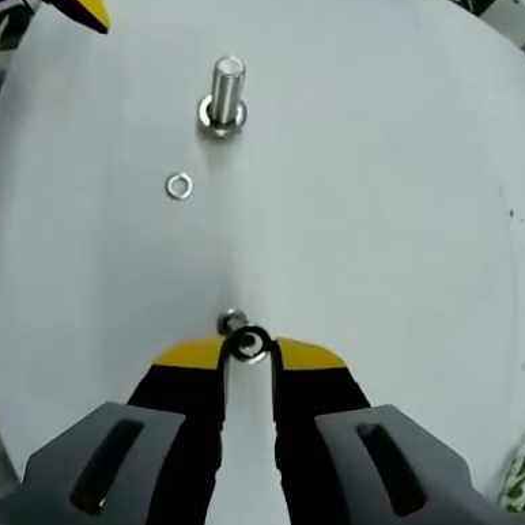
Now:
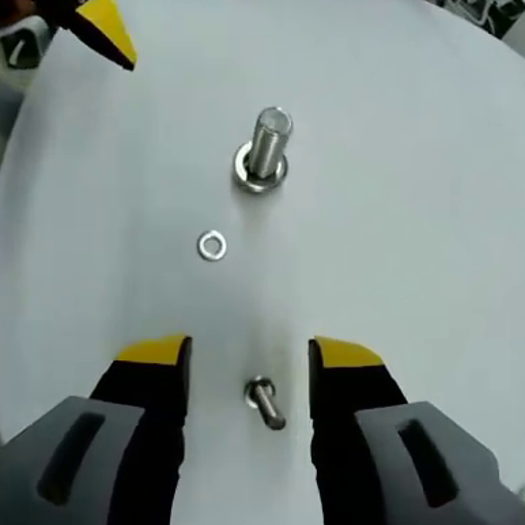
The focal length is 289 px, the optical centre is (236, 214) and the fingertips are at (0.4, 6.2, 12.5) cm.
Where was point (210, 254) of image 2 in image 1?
[177, 193]
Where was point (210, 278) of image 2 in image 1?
[176, 218]
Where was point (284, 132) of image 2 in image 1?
[238, 75]
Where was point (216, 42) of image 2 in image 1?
[184, 12]
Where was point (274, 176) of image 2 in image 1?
[234, 121]
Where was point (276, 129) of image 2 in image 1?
[231, 73]
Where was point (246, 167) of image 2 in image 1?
[209, 115]
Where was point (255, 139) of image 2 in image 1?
[214, 86]
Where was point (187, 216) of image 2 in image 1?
[155, 161]
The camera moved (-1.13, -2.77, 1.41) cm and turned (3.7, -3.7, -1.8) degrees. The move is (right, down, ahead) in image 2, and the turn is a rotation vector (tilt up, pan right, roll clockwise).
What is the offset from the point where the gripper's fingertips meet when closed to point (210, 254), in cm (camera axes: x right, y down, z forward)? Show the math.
Match in image 1: (177, 193)
Lens distortion: small
Corrected for the turn = (177, 193) rotated by (-3.7, 3.7, 1.8) degrees = (197, 210)
Parallax in y = 210 - 254 = -44 px
Pixels from centre = 210 - 214 = -4 px
Depth = (focal length * move down - pixels from centre * move ahead) / parallax = (289 * (-2.77) - (-4) * 1.41) / (-44) = (-800.53 - (-5.64)) / (-44) = -794.89 / (-44) = 18.1 cm
Right of the camera = (x - centre x) * depth / focal length = (210 - 236) * 18.1 / 289 = -1.6 cm
Down from the camera = (y - centre y) * depth / focal length = (254 - 214) * 18.1 / 289 = 2.5 cm
From the fingertips = (right, down, depth) - fingertips = (-1.6, 2.5, 18.1) - (0.4, 6.2, 12.5) = (-2.0, -3.7, 5.6) cm
Is that point where the fingertips would close? no
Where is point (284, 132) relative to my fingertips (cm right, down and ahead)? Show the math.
Match in image 1: (238, 75)
Lens distortion: too large to triangulate
Depth by eye ~ 13.9 cm
Right of the camera ~ 2.4 cm
Down from the camera ~ -4.1 cm
From the fingertips = (right, down, depth) - fingertips = (2.4, -4.1, 13.9) - (0.4, 6.2, 12.5) = (2.0, -10.3, 1.4) cm
Is that point where the fingertips would close? no
